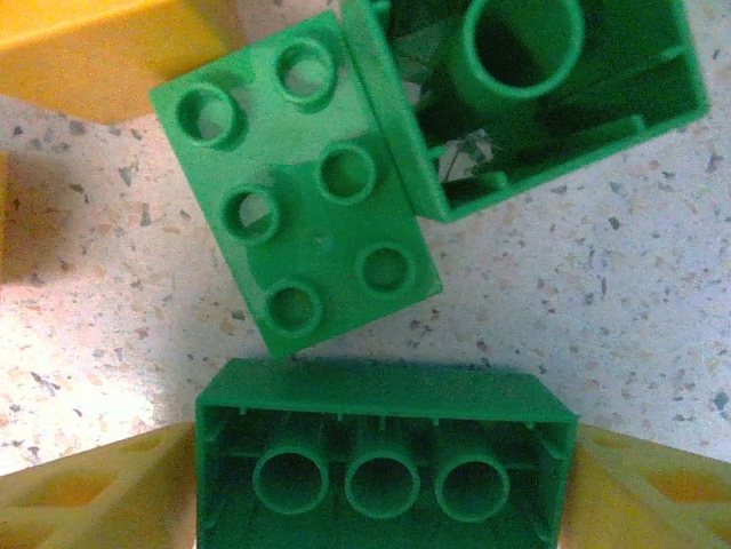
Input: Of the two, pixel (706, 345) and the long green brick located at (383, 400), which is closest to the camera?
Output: the long green brick located at (383, 400)
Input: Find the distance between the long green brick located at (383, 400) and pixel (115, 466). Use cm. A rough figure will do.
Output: 4 cm
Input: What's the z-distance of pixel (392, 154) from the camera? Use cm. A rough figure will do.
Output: 7 cm
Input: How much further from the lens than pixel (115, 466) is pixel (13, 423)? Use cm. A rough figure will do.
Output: 3 cm
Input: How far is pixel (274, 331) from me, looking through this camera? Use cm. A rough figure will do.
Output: 7 cm
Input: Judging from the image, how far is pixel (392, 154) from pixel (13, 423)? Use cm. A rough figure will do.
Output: 10 cm
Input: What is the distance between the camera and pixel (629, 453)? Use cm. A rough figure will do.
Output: 7 cm
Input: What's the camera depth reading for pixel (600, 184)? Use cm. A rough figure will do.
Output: 9 cm
